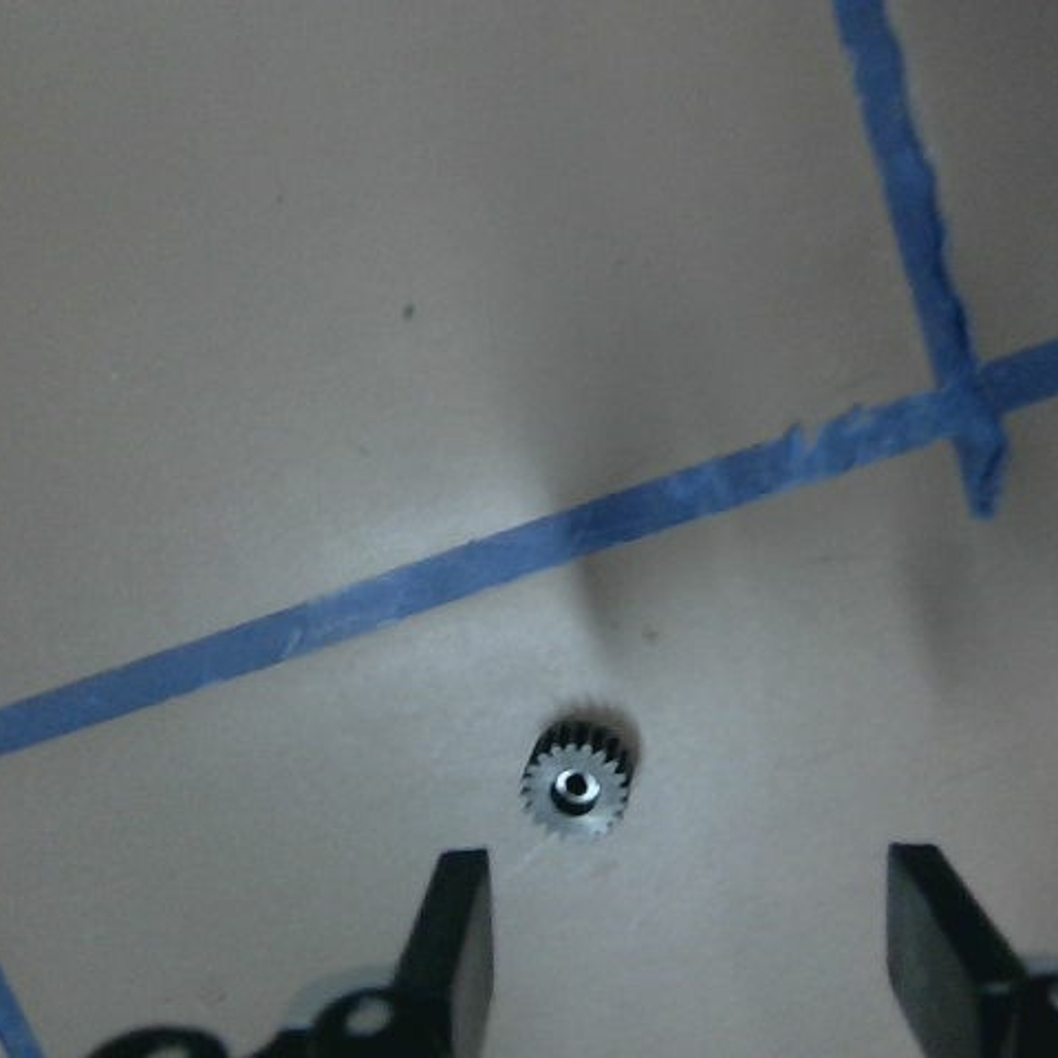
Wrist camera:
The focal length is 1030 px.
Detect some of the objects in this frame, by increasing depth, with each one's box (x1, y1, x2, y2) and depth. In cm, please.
blue tape: [835, 0, 1007, 518]; 17.9 cm
small metal gear: [522, 721, 633, 840]; 20.6 cm

